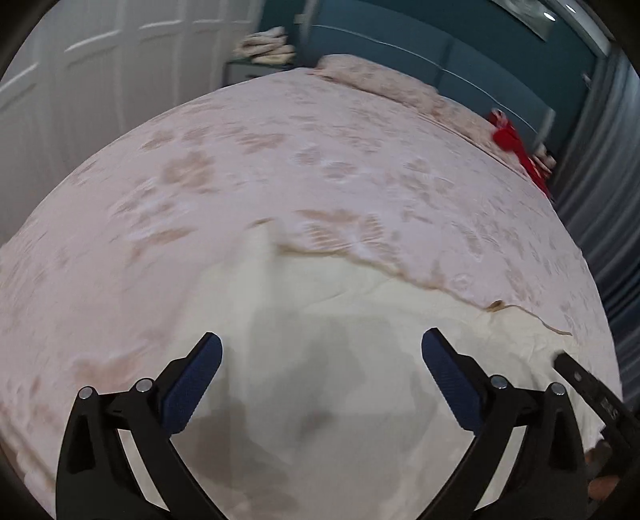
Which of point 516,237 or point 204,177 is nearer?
point 204,177

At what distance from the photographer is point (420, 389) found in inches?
7.14

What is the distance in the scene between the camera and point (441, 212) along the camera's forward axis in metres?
0.420

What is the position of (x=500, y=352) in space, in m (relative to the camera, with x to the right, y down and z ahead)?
(0.218, 0.111, 0.224)

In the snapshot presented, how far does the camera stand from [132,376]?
142mm

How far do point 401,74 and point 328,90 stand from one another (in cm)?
56.9

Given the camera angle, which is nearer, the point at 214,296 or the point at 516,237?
the point at 214,296

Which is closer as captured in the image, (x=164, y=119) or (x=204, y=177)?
(x=204, y=177)

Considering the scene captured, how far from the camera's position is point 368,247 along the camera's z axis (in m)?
0.312

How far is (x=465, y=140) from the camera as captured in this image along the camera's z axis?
1020 millimetres

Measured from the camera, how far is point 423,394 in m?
0.179

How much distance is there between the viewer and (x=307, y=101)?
65.8cm

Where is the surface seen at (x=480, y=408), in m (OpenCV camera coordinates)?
(0.049, 0.045, 0.053)

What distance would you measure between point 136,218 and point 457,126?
1.415 metres

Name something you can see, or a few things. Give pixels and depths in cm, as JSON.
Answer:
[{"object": "red garment", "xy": [516, 147], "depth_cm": 101.6}, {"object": "plain cream underside", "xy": [340, 320], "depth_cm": 20.7}]

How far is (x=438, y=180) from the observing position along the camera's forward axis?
1.693ft

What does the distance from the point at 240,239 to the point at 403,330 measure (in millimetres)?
194

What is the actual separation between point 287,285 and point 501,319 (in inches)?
11.02
